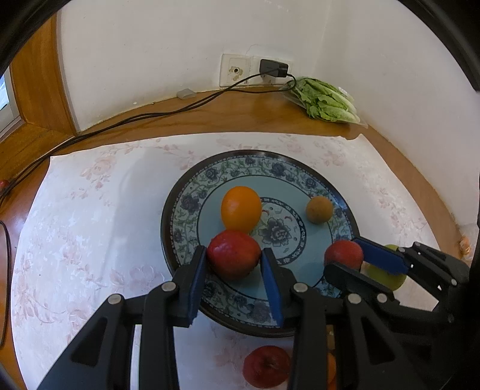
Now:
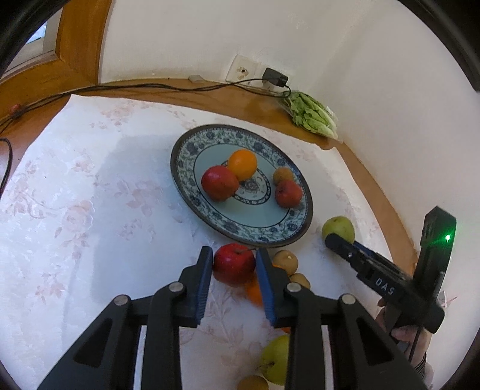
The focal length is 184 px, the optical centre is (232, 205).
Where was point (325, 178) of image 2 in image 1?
[363, 181]
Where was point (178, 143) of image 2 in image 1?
[168, 204]
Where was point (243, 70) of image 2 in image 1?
[236, 70]
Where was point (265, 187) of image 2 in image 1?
[298, 228]
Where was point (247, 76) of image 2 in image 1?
[242, 75]
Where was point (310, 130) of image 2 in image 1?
[329, 119]
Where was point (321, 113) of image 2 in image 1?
[336, 97]
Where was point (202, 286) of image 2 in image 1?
on the gripper
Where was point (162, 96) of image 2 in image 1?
[148, 128]
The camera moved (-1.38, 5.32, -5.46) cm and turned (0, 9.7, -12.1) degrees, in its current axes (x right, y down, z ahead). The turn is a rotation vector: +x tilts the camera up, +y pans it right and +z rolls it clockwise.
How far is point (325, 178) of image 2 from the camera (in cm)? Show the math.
Match in image 1: (363, 181)
Lens distortion: too large to triangulate
Estimated depth: about 31.1 cm
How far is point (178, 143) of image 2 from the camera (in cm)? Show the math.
Match in image 1: (168, 204)
Lens distortion: small
With the camera's turn undone = (168, 204) rotated by (0, -9.7, 12.1) degrees = (133, 186)
Shift in x = 133 - 178 = -45 px
Pixels from centre = 133 - 232 = -99 px
Depth = (focal length * move right - pixels from centre * move ahead) / shift = (184 * (-1.38) - (-99) * (-5.46)) / (-45) = (-253.92 - 540.54) / (-45) = -794.46 / (-45) = 17.7 cm
